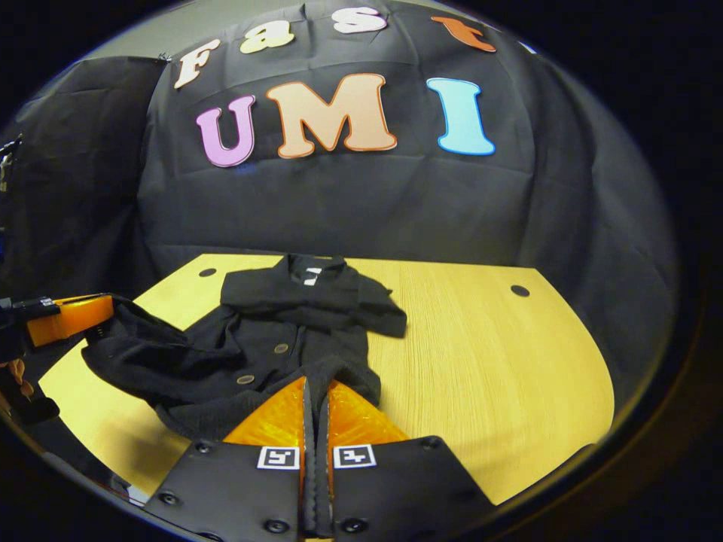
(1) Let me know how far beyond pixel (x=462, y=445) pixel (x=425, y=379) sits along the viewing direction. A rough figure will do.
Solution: 10 centimetres.
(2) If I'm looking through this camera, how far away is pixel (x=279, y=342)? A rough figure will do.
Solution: 34 centimetres.
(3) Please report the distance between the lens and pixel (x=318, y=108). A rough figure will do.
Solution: 58 centimetres.
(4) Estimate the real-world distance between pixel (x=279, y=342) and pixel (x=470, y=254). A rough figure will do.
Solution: 59 centimetres.
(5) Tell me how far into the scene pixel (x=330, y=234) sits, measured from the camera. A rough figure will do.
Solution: 76 centimetres.
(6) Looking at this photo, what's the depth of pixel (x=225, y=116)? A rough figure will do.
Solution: 61 centimetres.
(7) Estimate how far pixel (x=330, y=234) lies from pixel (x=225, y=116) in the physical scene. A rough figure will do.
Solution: 62 centimetres.
